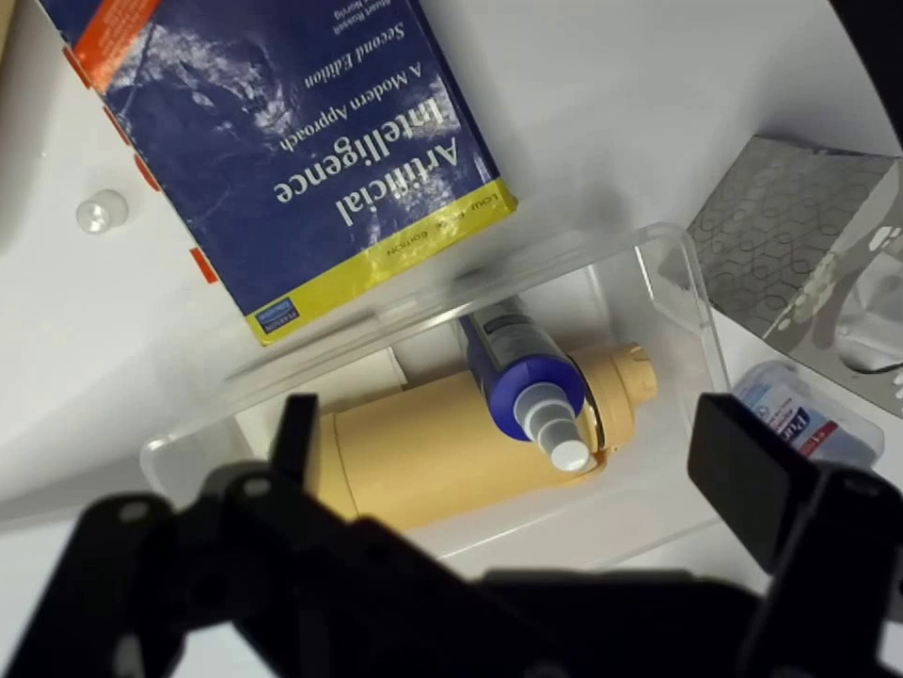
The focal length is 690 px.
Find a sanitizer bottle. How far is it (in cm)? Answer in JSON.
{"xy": [810, 415], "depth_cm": 45.2}
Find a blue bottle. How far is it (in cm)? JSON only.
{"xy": [518, 371], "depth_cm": 34.3}
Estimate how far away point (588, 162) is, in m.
0.456
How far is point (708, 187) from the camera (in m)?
0.466
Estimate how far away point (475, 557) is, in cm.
55.4
